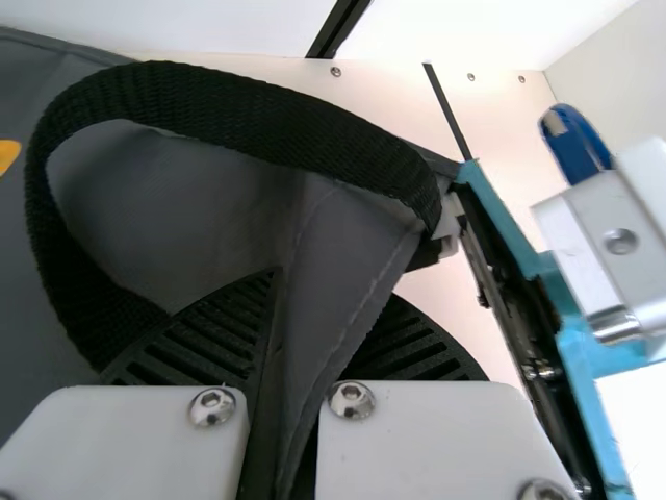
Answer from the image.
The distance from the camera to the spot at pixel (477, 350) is 460 mm.
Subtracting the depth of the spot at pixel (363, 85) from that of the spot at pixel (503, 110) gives 127 mm.
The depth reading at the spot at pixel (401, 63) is 557 mm.
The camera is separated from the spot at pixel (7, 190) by 287 mm.
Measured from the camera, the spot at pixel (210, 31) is 400 mm away.
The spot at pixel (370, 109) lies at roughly 502 mm from the camera.
